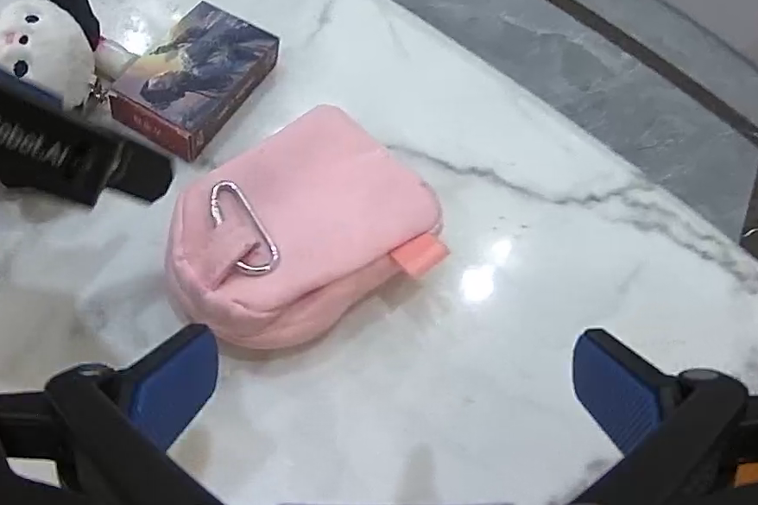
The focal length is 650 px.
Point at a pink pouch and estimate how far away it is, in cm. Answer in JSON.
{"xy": [315, 215], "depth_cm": 28.3}
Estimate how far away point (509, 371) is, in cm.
30.6
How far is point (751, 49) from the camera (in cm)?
122.7
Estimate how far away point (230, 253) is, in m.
0.253
